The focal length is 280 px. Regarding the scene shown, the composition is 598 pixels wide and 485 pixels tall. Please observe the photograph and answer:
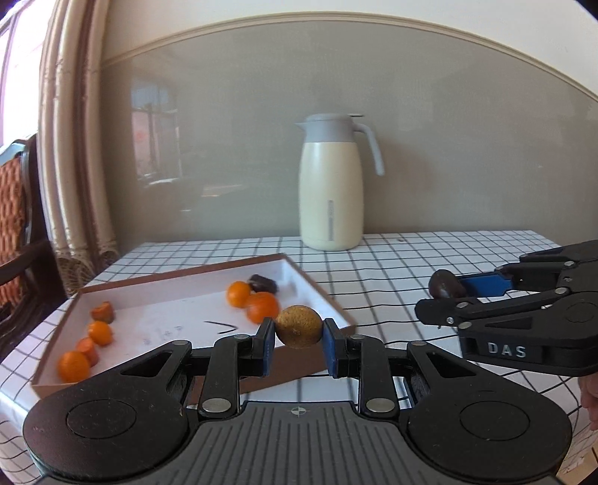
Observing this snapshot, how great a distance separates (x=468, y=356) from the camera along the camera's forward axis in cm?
11.9

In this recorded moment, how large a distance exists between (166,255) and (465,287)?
589 mm

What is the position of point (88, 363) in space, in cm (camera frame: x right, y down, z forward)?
(-23.3, 11.6, 22.8)

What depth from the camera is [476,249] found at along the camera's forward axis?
0.544 meters

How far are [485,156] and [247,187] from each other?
0.649 meters

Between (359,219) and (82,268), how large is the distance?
2.316 feet

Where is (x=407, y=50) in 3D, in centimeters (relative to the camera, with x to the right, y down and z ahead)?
(27.5, -52.4, 52.2)

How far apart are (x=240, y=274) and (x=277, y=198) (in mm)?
300

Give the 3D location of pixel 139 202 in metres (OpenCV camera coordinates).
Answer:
(-0.441, -0.154, 0.671)

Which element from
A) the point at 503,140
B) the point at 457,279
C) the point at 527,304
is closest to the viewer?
the point at 527,304

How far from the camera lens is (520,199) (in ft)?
2.103

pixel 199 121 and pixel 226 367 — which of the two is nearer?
pixel 226 367

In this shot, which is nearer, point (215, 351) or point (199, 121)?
point (215, 351)

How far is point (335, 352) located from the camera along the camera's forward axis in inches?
4.08

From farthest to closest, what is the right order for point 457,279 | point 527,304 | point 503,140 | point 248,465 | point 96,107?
point 503,140 > point 96,107 > point 457,279 > point 527,304 > point 248,465

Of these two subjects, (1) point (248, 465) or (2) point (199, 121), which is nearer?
(1) point (248, 465)

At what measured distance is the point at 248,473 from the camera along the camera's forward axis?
0.040 metres

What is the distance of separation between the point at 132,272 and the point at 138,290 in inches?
6.78

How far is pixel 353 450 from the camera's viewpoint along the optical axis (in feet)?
0.152

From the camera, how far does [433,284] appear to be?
0.186 m

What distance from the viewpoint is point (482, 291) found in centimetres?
17.9

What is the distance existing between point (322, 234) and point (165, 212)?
431 mm

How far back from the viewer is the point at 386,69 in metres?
0.546
